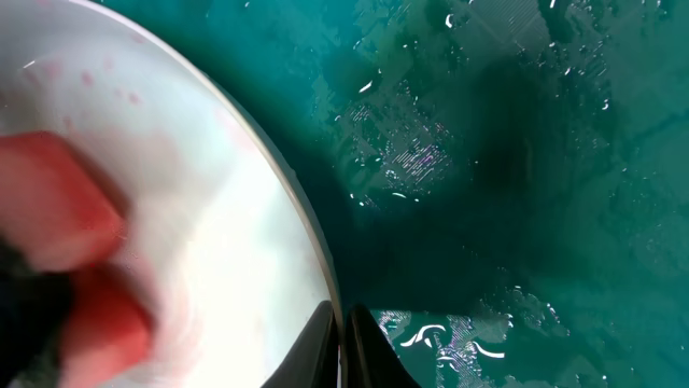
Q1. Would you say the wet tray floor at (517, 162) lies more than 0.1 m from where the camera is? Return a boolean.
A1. False

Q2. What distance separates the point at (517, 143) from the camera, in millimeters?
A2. 80 mm, roughly.

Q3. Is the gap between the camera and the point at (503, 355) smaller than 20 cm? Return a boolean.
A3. True

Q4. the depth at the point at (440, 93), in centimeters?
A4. About 8.2 cm.

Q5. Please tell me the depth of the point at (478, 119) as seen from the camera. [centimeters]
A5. Its depth is about 8.1 cm.

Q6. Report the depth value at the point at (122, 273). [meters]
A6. Close to 0.128 m.

